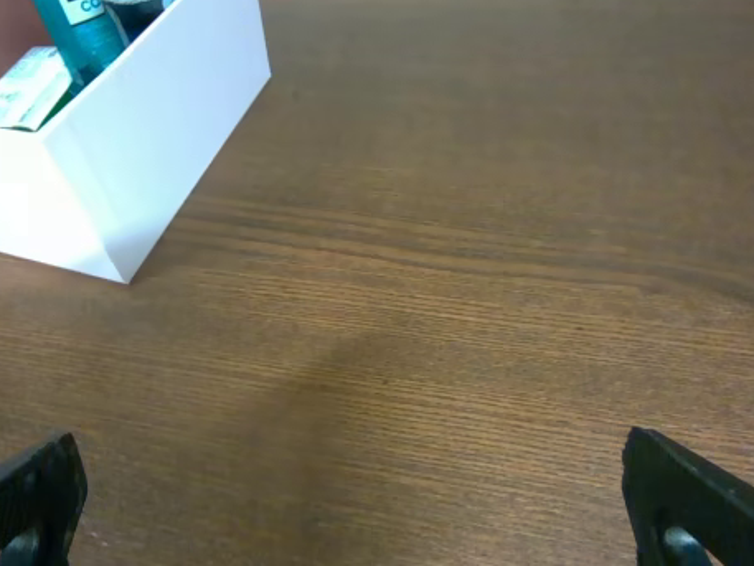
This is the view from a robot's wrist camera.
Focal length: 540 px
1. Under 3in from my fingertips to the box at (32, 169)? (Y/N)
N
